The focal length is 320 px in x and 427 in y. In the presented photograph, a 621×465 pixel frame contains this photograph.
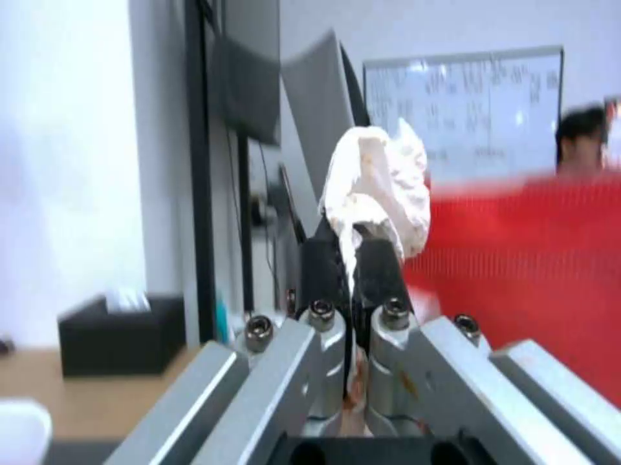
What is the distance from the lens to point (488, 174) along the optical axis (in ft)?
8.639

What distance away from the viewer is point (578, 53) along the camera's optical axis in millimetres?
2455

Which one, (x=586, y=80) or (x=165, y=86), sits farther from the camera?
(x=586, y=80)

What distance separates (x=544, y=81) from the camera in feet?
8.230

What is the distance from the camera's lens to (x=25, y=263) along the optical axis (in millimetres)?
730

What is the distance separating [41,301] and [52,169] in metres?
0.239

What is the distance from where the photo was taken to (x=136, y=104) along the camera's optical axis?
0.693 meters

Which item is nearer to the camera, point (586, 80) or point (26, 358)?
point (26, 358)

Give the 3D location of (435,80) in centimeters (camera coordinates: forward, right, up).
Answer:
(255.1, 101.5, 92.5)

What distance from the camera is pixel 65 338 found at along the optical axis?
2.077ft

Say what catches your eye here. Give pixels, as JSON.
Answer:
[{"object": "crumpled white tissue", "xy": [378, 183]}]

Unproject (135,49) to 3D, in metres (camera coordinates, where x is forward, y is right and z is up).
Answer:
(0.682, -0.384, 0.299)

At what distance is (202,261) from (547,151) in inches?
114.61

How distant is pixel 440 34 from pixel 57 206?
265.8 cm

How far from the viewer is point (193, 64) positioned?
788 mm

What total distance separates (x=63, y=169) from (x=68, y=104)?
0.362 ft

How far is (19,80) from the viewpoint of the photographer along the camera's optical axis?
0.683 m

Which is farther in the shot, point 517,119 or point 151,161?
point 517,119
